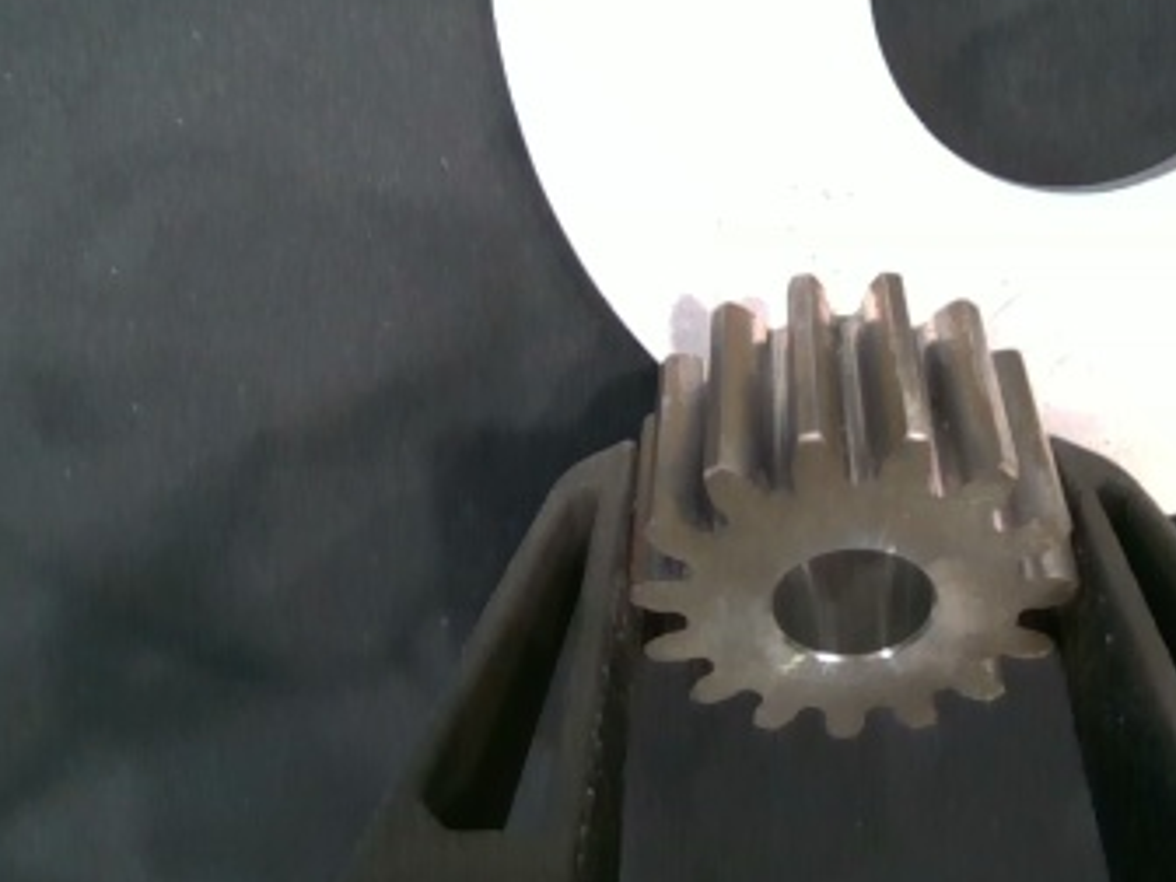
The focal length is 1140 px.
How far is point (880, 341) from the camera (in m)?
0.109
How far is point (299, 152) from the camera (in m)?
0.146
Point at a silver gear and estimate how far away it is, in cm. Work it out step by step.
Position in the image: (859, 519)
Edges: (642, 507), (1062, 507)
Size in the image = 1062 − 642 = 420 px
Actual size ≈ 3.7 cm
Distance = focal length × actual size ÷ size in the image = 1140 × 3.7 ÷ 420 = 10.0 cm
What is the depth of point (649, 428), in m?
0.117
